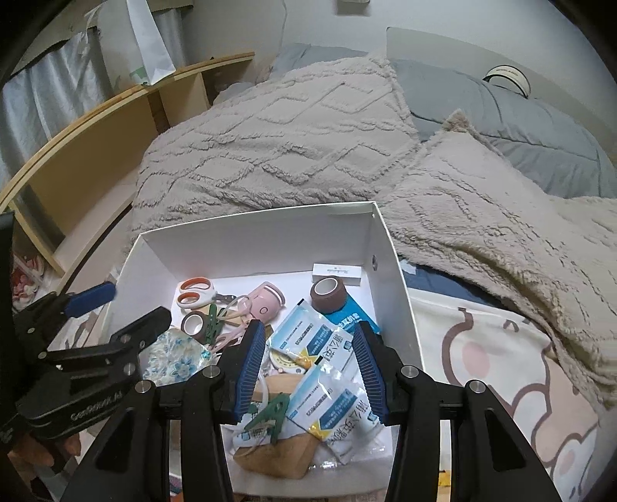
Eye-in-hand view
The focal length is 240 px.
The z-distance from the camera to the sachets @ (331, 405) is 18.2 centimetres.
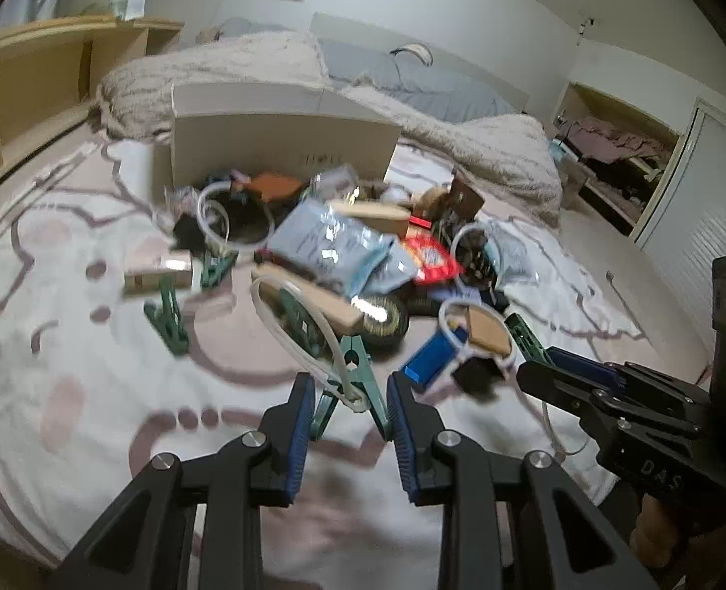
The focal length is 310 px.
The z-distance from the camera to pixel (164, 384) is 14.4 centimetres.
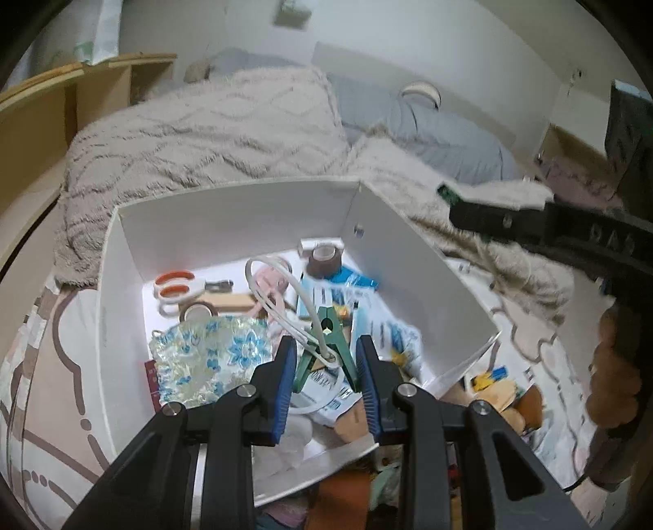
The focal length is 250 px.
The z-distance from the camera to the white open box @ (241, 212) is 27.1 centimetres.
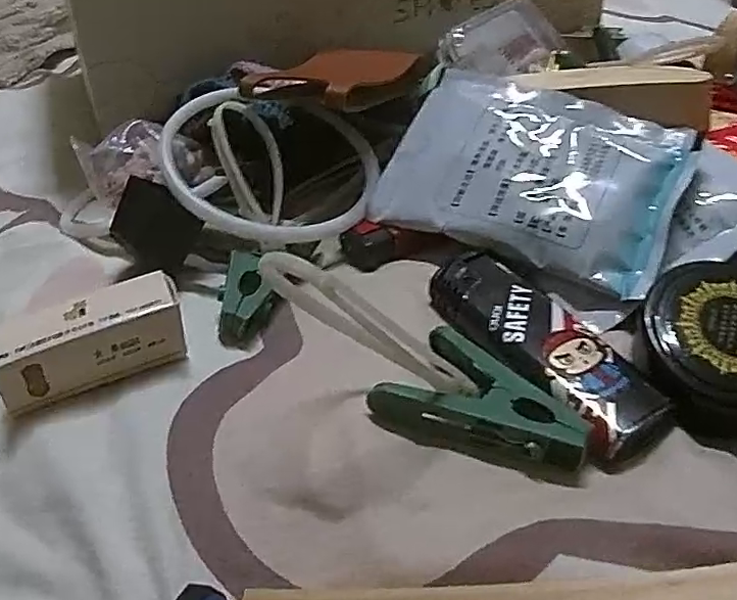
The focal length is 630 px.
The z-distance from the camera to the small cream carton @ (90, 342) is 15.4 centimetres.
